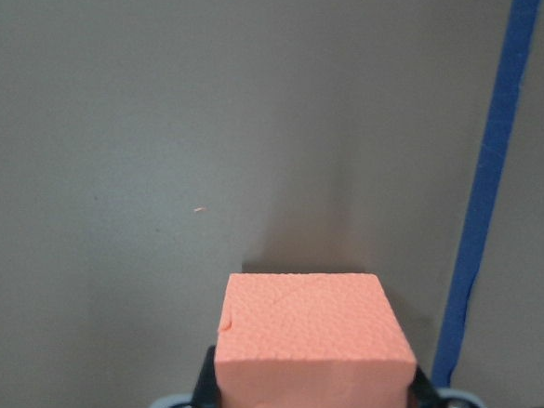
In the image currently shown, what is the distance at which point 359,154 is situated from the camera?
6.46 inches

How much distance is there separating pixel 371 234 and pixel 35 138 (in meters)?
0.139

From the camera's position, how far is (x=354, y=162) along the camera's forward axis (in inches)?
6.49

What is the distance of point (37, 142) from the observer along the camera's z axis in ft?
0.570

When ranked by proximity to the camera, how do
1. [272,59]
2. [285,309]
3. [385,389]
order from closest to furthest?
[385,389] < [285,309] < [272,59]

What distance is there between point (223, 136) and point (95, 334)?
105mm

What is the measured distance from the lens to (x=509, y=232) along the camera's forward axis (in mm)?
165

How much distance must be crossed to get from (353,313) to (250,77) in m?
0.092

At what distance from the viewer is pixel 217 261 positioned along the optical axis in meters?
0.178

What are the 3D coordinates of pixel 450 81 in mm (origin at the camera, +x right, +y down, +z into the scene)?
(64, -44, 156)

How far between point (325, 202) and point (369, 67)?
52mm

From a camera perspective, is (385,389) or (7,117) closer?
(385,389)

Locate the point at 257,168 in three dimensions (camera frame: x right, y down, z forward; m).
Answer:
(-0.006, -0.014, 0.168)

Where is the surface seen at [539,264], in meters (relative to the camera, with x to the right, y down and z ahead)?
(0.104, 0.024, 0.167)

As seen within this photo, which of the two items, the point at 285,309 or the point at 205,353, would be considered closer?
the point at 285,309

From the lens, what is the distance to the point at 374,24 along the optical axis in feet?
0.506

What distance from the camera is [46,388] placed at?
198 millimetres

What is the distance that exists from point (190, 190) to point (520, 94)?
0.128 metres

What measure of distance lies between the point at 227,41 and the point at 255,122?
3.1 centimetres

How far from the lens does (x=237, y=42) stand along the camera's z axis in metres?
0.159

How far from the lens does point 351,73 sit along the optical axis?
0.158 m

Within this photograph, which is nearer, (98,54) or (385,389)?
(385,389)

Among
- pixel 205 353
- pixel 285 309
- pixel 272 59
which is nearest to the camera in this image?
pixel 285 309
